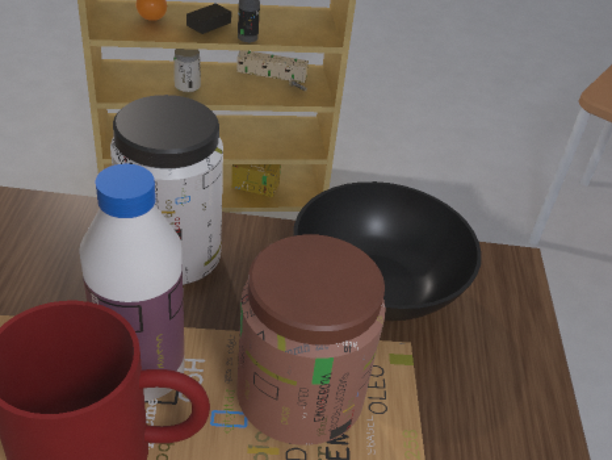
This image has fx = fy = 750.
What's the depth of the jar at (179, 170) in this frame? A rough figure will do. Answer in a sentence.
The jar at (179, 170) has a depth from the camera of 491 mm.
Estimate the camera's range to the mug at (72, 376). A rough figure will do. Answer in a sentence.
The mug at (72, 376) appears at a camera distance of 453 mm.
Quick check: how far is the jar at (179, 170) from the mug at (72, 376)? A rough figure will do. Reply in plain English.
Straight-line distance, the jar at (179, 170) to the mug at (72, 376): 145 mm.
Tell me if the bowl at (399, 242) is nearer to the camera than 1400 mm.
yes
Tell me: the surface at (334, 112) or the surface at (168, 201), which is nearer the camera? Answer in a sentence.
Between the surface at (334, 112) and the surface at (168, 201), the one closer to the camera is the surface at (168, 201).
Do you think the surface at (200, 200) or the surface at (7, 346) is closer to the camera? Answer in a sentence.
Between the surface at (200, 200) and the surface at (7, 346), the lens is nearest to the surface at (7, 346).
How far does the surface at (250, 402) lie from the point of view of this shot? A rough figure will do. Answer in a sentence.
Seen from the camera, the surface at (250, 402) lies at a depth of 453 mm.
